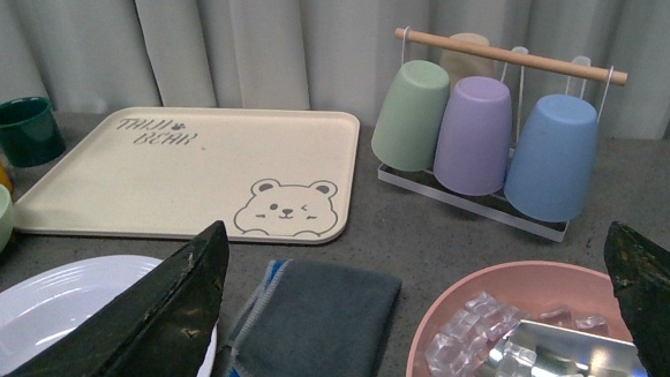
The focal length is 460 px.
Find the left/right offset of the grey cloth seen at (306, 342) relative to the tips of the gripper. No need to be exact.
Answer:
Taken left-right from the claw, the grey cloth is located 60 mm to the left.
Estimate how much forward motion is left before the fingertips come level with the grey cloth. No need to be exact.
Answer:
The approach depth from the fingertips to the grey cloth is about 157 mm.
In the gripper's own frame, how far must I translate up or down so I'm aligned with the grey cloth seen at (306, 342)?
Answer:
The gripper's vertical error to the grey cloth seen at (306, 342), expressed in its own frame, is 263 mm down.
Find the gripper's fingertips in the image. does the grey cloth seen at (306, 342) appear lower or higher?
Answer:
In the image, the grey cloth seen at (306, 342) appears lower than the gripper's fingertips.
